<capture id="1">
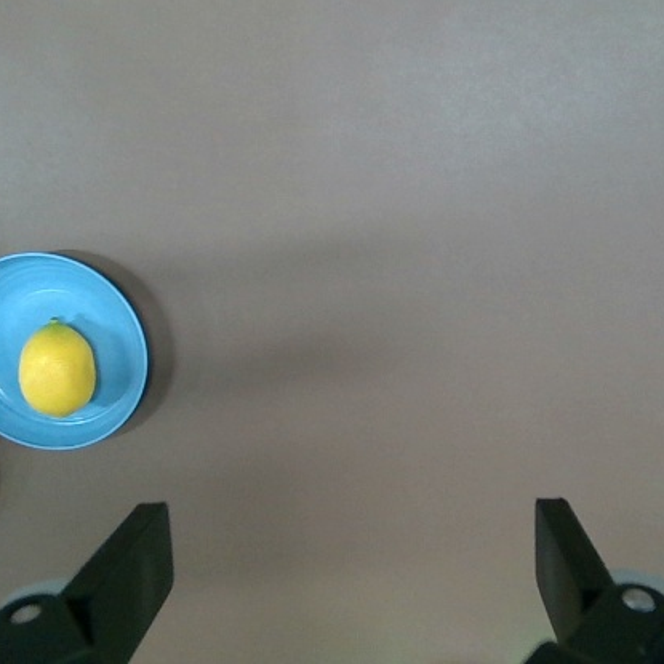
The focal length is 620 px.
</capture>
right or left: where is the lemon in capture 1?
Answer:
left
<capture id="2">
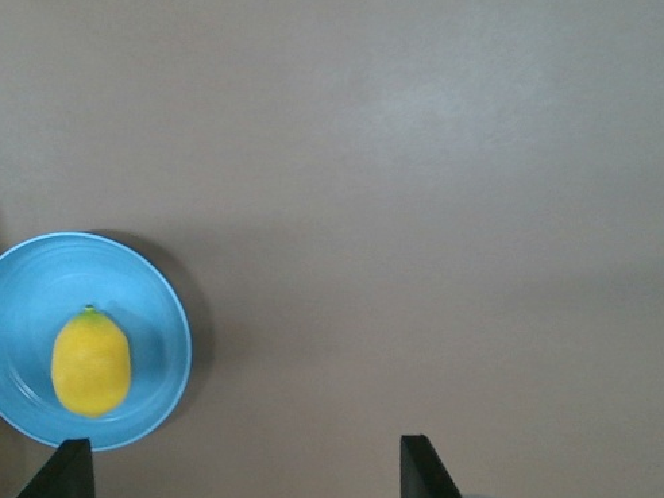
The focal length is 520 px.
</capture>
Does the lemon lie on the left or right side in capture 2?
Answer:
left
